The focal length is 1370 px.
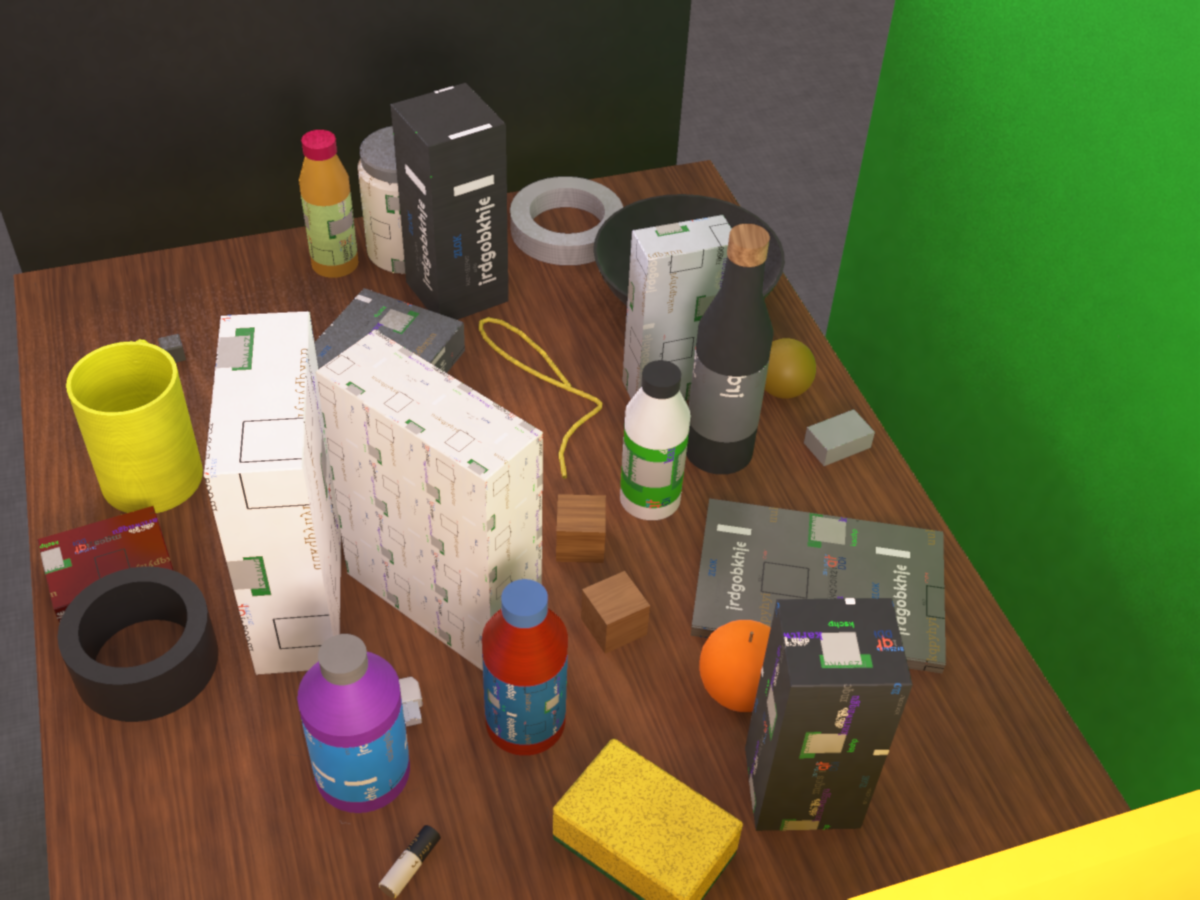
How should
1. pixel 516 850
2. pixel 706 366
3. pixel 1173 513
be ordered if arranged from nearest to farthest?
pixel 516 850 < pixel 706 366 < pixel 1173 513

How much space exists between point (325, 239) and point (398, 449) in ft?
1.48

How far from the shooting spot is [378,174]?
1248 millimetres

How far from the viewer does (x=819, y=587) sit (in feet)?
3.51

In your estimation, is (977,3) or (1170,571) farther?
(977,3)

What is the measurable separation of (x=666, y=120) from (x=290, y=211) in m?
0.44

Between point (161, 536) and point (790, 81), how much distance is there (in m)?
2.58

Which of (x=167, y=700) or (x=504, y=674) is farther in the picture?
(x=167, y=700)

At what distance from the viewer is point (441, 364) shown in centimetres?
121.8

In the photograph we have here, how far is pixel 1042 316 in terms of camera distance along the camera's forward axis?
4.218ft

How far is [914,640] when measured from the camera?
103.7 centimetres

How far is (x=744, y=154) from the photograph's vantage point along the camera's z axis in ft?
10.17

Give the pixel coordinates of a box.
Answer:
(100,553)

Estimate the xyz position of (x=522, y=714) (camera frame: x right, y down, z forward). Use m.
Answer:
(-0.053, 0.180, 0.932)

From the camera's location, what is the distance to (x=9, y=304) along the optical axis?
266.4 cm

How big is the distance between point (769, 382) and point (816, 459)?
0.08 m

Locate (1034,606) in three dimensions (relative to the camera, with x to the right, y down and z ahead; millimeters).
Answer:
(447, 161, 1407)

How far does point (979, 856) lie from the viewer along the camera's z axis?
0.93 metres
